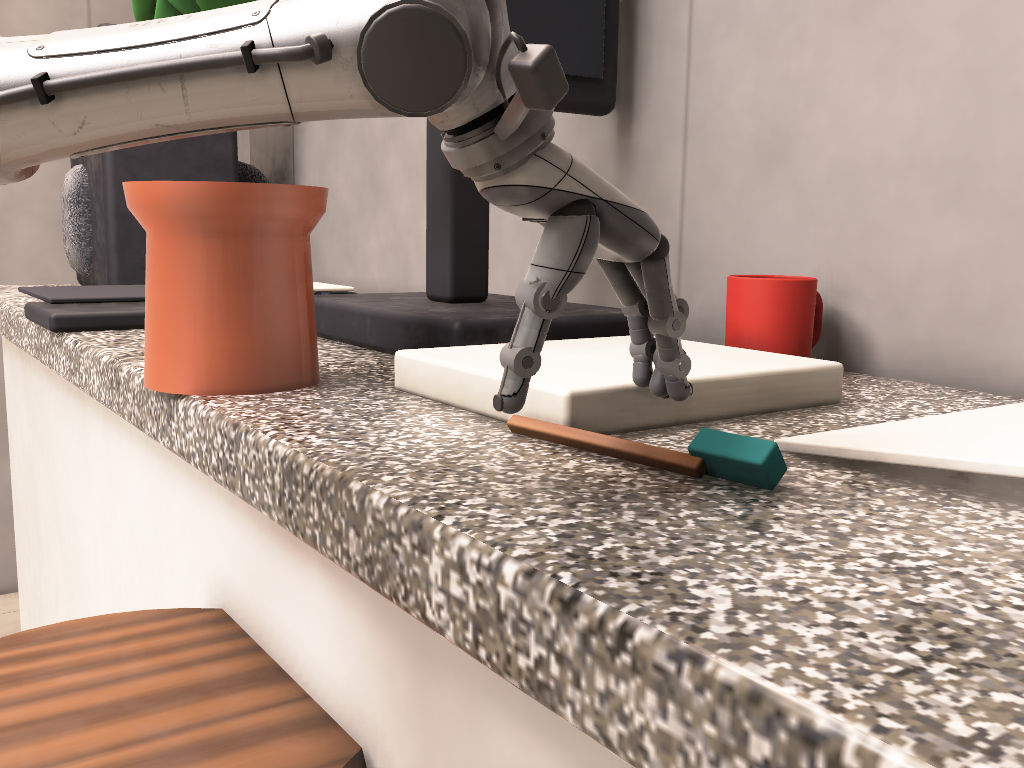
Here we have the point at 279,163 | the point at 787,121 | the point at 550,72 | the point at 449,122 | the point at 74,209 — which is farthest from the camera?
the point at 279,163

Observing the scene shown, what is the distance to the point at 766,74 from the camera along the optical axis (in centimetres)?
104.6

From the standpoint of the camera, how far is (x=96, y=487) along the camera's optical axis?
138.1cm

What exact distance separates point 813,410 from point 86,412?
3.488 feet

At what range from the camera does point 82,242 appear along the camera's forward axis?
1.919 metres

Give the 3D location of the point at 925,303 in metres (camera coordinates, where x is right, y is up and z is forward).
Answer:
(0.391, 0.076, 0.914)

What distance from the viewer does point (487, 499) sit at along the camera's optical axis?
0.496 m

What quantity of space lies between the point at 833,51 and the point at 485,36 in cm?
65.9

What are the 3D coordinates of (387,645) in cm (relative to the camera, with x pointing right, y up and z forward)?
(-8.3, -17.4, 64.4)

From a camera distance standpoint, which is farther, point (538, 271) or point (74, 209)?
point (74, 209)

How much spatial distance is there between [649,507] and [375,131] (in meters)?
1.448

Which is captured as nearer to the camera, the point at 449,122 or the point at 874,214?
the point at 449,122

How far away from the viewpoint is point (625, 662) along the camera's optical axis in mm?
349

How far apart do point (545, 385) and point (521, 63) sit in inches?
10.21

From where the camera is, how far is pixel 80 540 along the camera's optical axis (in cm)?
151.1

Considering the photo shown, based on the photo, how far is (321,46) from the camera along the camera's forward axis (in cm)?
41.3

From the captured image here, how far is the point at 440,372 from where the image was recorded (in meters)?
0.758

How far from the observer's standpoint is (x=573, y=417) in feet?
2.076

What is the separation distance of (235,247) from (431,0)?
1.354 feet

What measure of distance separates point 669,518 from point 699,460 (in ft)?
0.263

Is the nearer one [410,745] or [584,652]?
[584,652]

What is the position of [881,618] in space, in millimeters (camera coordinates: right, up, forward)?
(134, -85, 351)

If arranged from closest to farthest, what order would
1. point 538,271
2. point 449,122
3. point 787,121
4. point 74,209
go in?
1. point 449,122
2. point 538,271
3. point 787,121
4. point 74,209
